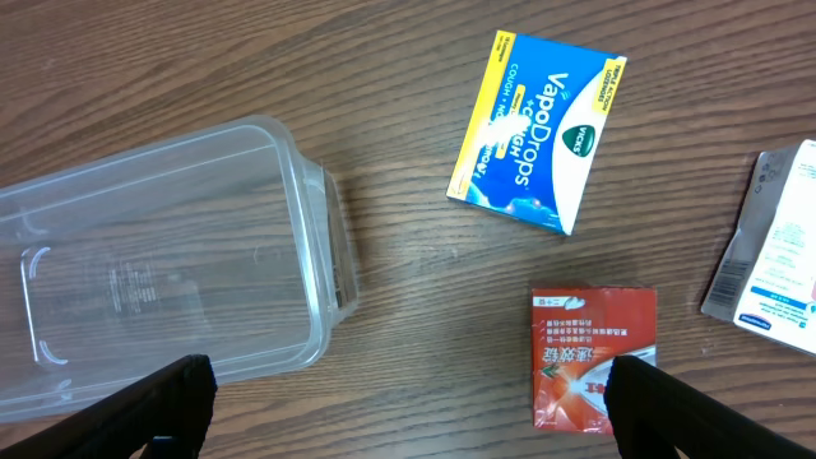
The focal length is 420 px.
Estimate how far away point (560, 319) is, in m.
0.250
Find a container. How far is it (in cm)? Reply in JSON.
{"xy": [176, 250], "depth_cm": 33.5}
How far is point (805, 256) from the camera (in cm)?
21.8
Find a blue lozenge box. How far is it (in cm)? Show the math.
Position in the image: (551, 82)
Edge pixels: (508, 214), (562, 43)
Size in the image = sqrt((562 - 508)^2 + (214 - 43)^2) = 179 px
Actual size ≈ 11.2 cm
Distance = focal length * actual size / size in the image = 420 * 11.2 / 179 = 26.3 cm
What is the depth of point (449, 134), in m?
0.296
